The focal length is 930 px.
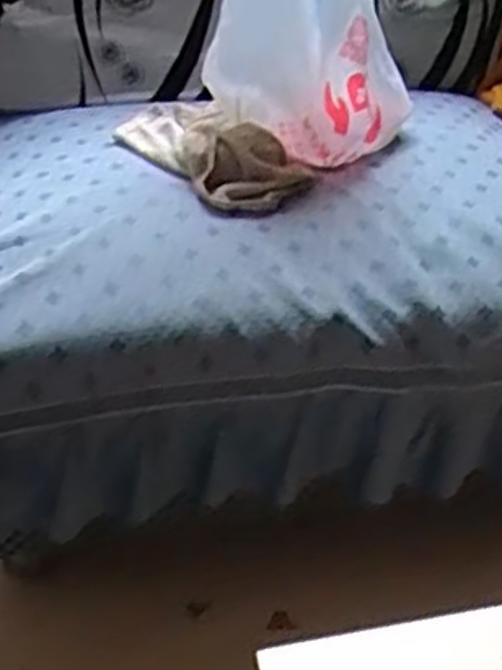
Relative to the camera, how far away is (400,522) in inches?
46.35

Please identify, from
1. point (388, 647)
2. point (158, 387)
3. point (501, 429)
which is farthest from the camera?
point (501, 429)

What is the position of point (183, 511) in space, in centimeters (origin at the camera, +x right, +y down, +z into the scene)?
(-8.6, 22.7, 121.3)

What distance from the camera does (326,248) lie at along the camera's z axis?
1095 mm

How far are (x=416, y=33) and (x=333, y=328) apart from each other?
2.174 feet

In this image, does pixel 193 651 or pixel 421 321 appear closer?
pixel 421 321

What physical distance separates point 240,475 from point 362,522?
0.178 meters

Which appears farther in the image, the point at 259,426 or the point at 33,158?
the point at 33,158

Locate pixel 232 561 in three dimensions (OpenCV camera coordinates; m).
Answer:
(-0.024, 0.293, 1.214)

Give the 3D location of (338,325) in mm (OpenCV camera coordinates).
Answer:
(98, -11, 1036)

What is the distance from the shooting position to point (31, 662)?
121.0 cm

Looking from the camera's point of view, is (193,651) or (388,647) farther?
(193,651)

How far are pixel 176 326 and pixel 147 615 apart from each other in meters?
0.427

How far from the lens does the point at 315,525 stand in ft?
3.932

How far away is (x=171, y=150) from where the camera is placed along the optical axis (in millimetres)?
1204

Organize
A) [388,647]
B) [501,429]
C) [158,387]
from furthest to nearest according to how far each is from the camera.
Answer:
1. [501,429]
2. [158,387]
3. [388,647]

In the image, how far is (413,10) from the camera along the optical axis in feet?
4.750

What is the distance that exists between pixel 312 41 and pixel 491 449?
55.8cm

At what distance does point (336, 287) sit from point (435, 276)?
12.4 cm

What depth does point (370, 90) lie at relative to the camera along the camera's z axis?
1.209 m

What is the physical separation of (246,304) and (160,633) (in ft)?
1.507

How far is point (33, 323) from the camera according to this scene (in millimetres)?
1005

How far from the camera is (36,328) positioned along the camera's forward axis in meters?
1.002
